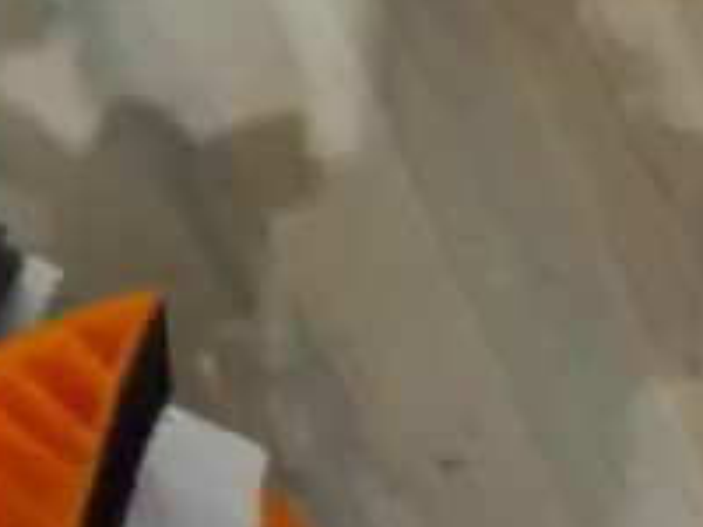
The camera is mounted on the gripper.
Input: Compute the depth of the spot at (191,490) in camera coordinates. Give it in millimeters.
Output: 219
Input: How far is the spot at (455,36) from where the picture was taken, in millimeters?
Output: 370
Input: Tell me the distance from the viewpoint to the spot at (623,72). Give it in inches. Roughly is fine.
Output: 15
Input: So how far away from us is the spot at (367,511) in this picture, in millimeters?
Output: 414
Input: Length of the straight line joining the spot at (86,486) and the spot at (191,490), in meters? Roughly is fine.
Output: 0.08
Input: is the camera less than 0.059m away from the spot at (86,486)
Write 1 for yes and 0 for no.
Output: 0
